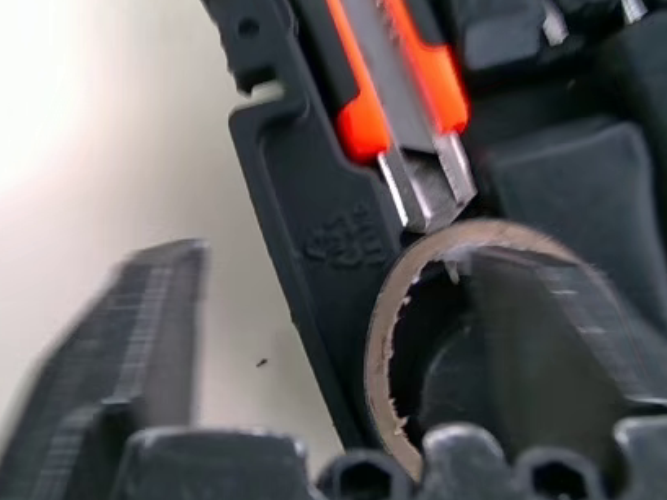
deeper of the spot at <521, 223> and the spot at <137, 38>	The spot at <137, 38>.
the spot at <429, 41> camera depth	14.3 cm.
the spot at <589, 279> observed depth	9.2 cm.
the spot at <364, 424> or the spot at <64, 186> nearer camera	The spot at <364, 424>.
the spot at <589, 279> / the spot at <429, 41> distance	7.3 cm.
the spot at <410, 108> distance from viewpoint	14.2 cm.
